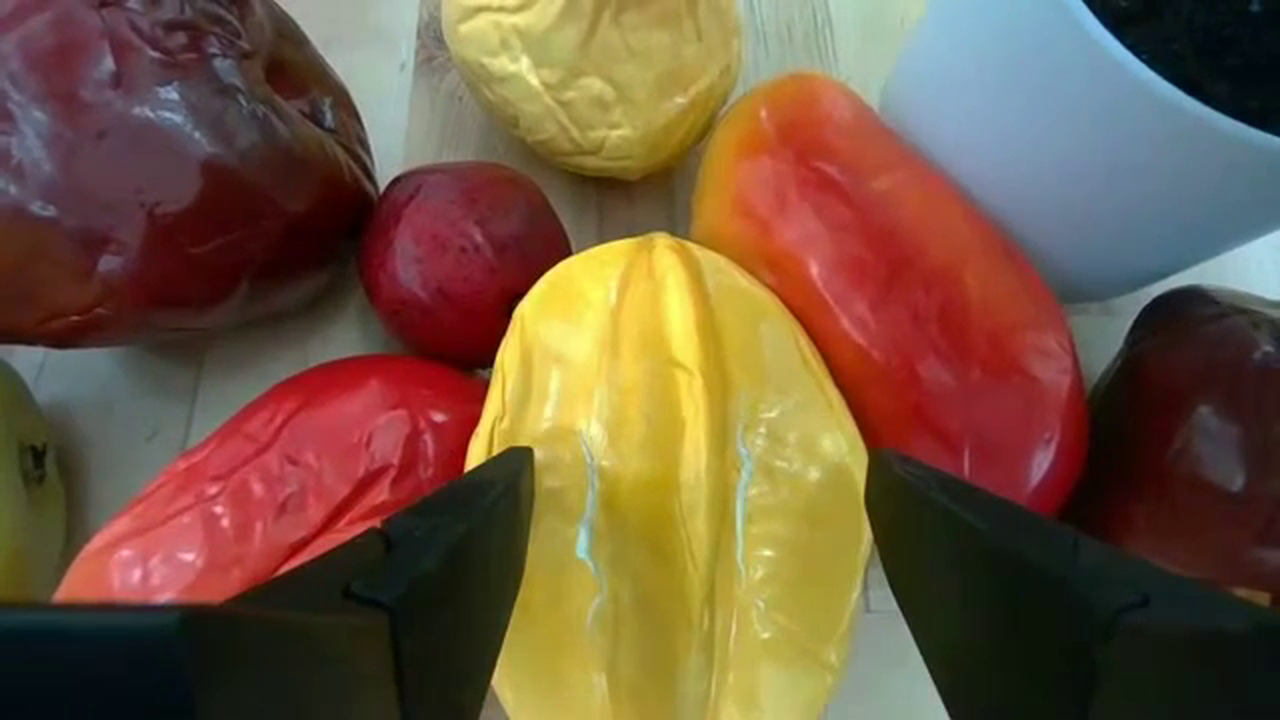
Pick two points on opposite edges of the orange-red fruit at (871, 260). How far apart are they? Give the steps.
Physical span ~ 10.8 cm
Endpoints: (738, 103), (1069, 494)
Apparent span = sqrt((1069 - 738)**2 + (494 - 103)**2) = 512 px
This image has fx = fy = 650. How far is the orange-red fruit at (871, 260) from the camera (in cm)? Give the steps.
Distance = focal length * physical span / apparent span = 650 * 10.8 / 512 = 13.7 cm
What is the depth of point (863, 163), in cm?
13.8
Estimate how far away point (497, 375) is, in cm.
11.6
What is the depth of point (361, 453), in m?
0.115
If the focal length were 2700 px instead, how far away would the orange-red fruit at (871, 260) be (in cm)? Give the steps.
Distance = focal length * physical span / apparent span = 2700 * 10.8 / 512 = 57.0 cm
